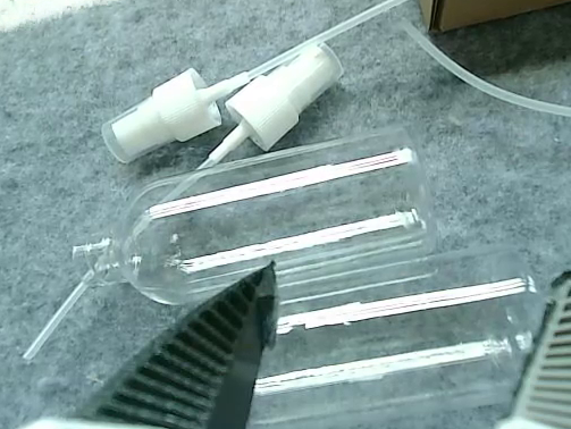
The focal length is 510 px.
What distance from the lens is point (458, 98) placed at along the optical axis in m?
0.186

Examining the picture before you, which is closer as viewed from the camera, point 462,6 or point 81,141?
point 462,6

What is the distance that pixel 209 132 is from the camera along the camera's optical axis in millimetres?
198

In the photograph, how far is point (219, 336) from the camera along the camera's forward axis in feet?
0.342

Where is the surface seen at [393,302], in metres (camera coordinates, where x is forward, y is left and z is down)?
(0.169, -0.036, 0.029)

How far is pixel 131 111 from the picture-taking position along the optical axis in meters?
0.191

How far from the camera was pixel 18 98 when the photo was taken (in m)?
0.220

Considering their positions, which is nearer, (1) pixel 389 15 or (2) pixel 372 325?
(2) pixel 372 325

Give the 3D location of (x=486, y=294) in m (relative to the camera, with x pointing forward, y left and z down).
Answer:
(0.165, -0.065, 0.026)

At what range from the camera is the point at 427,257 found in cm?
17.2

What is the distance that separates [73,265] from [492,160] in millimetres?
156

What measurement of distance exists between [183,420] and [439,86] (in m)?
0.152

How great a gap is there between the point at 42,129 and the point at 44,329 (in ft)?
0.270

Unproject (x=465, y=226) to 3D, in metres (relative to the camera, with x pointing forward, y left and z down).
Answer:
(0.173, -0.061, 0.004)

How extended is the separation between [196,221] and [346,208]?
5.5cm

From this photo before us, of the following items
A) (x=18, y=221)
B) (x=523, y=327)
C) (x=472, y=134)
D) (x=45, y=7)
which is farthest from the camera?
(x=45, y=7)

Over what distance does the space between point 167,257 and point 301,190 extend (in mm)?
54

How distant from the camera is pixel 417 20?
19.8cm

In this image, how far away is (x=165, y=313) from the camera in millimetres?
181

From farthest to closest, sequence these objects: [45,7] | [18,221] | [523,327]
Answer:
[45,7]
[18,221]
[523,327]

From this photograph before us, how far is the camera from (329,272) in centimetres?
17.6

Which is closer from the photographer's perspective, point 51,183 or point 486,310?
point 486,310

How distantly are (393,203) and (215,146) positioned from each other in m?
0.070
